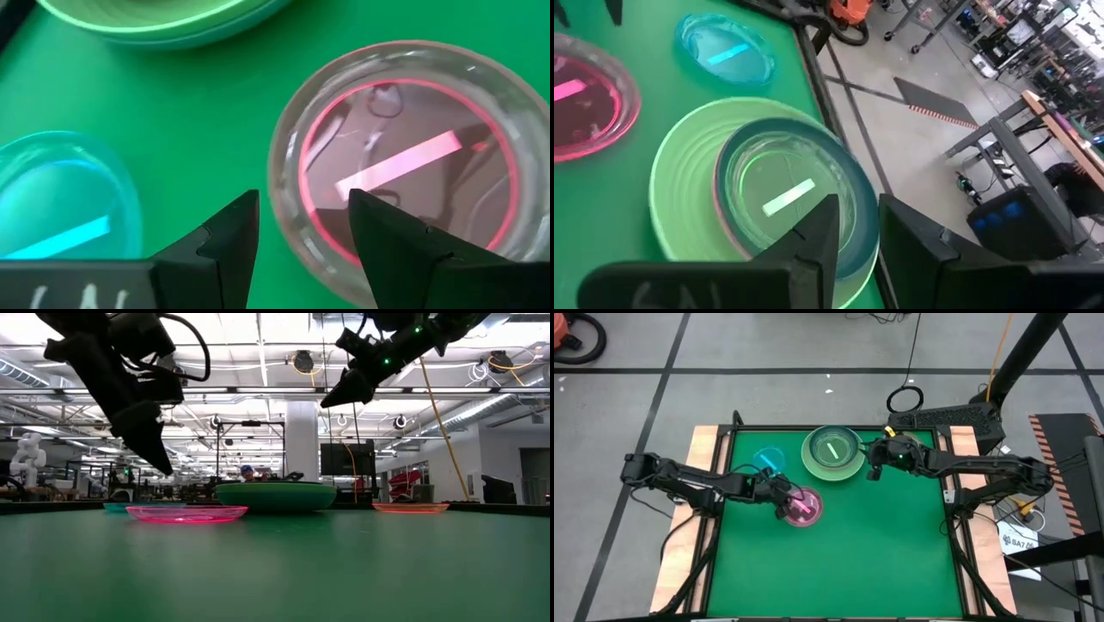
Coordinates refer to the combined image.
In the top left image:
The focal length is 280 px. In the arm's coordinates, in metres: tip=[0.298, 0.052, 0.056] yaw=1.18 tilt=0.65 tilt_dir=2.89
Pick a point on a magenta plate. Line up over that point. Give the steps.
Magenta plate: at (404, 163)
Spot straight below the gripper: (305, 217)
Offset right in the picture ~ 0.059 m
Offset up in the picture ~ 0.031 m
Picture right, in the arm's axes = (cos(yaw), sin(yaw)) = (cos(1.18), sin(1.18)) = (0.381, 0.925)
Picture up, in the arm's axes = (-sin(yaw), cos(yaw)) = (-0.925, 0.381)
Move = offset right * picture right + offset up * picture up = 0.059 * (0.381, 0.925) + 0.031 * (-0.925, 0.381) = (-0.006, 0.066) m
Goal = tip + move = (0.298, 0.052) + (-0.006, 0.066) = (0.292, 0.118) m
Distance to move = sqrt((-0.006)**2 + 0.066**2) = 0.066 m
Lined up before the move (within 0.02 m)? 0.066 >= 0.02, so no
